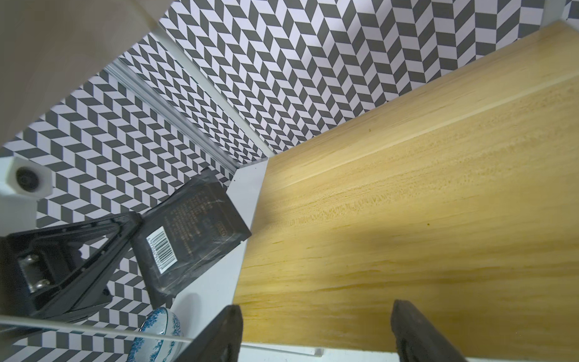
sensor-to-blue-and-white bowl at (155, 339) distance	71mm
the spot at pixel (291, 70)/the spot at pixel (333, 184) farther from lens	the spot at pixel (291, 70)
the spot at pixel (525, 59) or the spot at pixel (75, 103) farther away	the spot at pixel (75, 103)
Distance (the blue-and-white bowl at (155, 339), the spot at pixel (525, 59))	285mm
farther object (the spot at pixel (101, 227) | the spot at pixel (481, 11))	the spot at pixel (481, 11)
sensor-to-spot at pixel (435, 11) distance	291mm
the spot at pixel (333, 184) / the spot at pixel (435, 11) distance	287mm
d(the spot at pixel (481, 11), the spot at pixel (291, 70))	288mm
